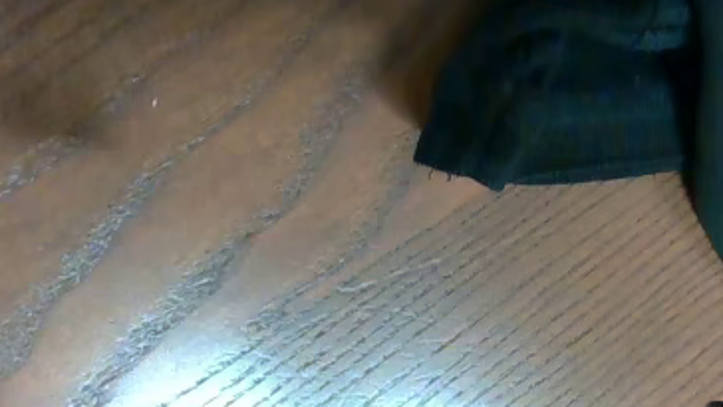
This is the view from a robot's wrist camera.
Depth of the spot at pixel (257, 372) from the viewer? I need it in cm. 17
Give me the range from the camera to the spot at pixel (479, 251). I need it in cm. 17
Please verify whether the lens is less than 10 centimeters from the spot at pixel (14, 74). no
Let me check the distance from the spot at pixel (596, 58) to the spot at pixel (479, 251). I need it in cm. 6
Distance of the spot at pixel (257, 372) relative to the spot at pixel (495, 392)? I need it in cm. 7
